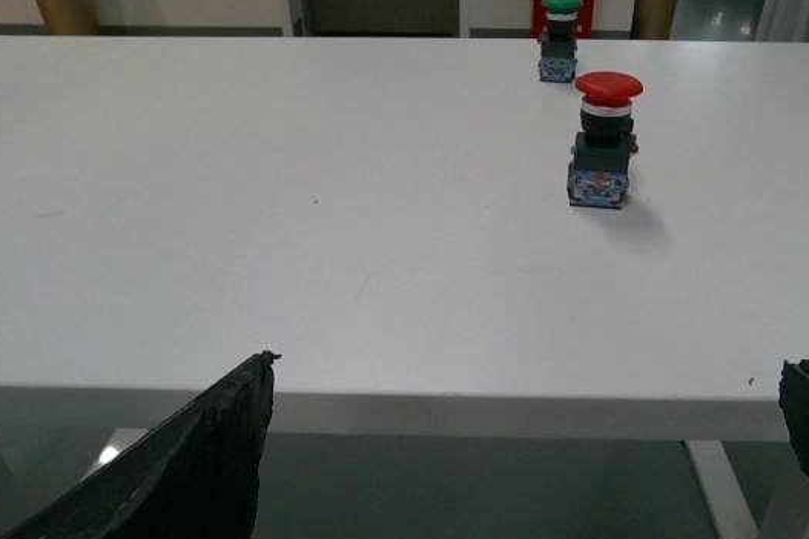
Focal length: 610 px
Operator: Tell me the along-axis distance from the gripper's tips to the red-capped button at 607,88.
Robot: Around 25.5cm to go.
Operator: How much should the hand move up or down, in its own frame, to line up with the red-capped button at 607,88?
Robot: It's 2.7cm down in the gripper's frame.
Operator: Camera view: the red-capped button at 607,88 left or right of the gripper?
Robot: Going by the photo, right.
